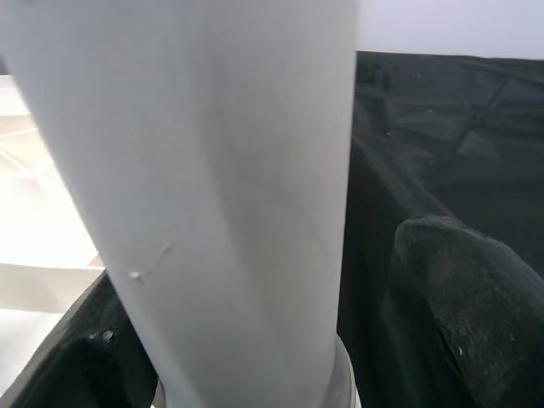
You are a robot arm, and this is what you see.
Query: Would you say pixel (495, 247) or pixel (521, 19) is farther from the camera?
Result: pixel (521, 19)
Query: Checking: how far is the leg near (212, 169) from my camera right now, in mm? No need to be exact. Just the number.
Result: 46
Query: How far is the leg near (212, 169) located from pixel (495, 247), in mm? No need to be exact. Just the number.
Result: 53
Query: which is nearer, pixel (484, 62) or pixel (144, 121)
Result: pixel (144, 121)
